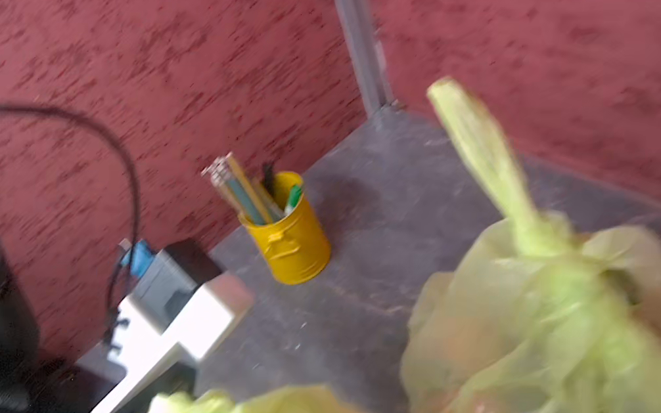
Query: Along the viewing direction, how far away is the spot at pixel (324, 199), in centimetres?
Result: 72.2 centimetres
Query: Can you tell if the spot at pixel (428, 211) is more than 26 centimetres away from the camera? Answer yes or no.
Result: yes
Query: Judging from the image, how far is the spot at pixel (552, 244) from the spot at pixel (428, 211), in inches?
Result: 13.2 inches
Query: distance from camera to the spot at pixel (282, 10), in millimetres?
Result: 693 millimetres
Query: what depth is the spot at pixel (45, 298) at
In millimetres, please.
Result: 625 millimetres
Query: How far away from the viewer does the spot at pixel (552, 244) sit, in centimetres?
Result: 30.9 centimetres
